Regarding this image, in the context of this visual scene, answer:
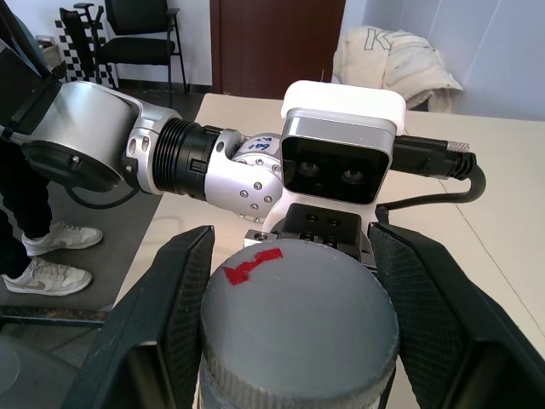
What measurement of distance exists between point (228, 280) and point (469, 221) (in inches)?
18.24

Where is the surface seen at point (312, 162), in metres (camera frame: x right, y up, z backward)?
(0.019, 0.015, -0.137)

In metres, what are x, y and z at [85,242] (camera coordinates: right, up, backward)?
(-0.711, -0.166, -1.326)

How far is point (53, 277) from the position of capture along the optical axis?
1.135m

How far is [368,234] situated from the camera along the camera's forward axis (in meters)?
0.111

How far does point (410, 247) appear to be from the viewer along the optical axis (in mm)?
79

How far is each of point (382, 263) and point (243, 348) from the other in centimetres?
4.8

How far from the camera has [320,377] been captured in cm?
6.5

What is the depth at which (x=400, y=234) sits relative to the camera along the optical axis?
8.7 cm

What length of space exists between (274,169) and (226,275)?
0.133 m

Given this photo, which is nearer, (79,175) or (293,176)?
(293,176)

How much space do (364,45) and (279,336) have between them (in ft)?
3.901

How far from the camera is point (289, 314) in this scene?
2.94 inches

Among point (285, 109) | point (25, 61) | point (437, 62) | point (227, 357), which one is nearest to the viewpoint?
point (227, 357)

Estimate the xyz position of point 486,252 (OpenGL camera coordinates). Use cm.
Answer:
(26.9, -6.4, -40.7)

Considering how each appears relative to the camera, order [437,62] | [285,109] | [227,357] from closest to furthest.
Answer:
[227,357] < [285,109] < [437,62]

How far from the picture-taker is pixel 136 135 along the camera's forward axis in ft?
0.729

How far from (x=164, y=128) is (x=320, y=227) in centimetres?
13.6

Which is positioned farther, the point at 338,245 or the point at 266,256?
the point at 338,245

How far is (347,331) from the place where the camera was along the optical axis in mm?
73

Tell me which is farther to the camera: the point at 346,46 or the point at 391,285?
the point at 346,46

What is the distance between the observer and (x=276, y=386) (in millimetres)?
63
